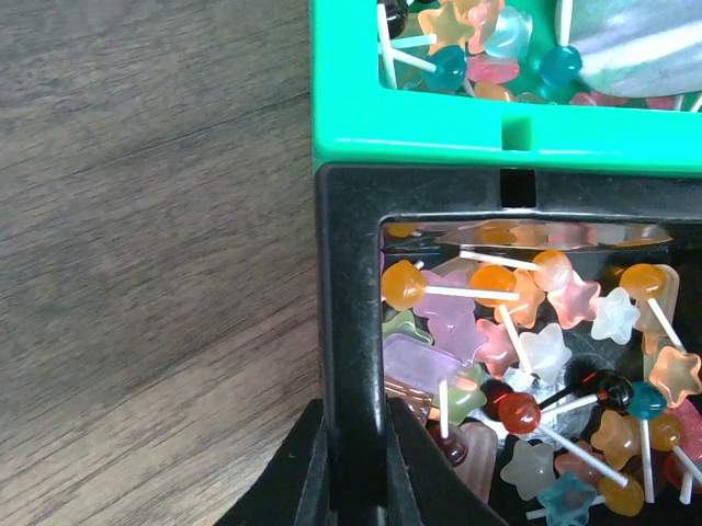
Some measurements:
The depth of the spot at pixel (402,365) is 13.8 centimeters.
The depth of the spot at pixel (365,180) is 6.9 centimeters.
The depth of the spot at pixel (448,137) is 7.1 centimeters.
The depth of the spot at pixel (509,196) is 7.5 centimeters.
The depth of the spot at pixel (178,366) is 13.6 centimeters.
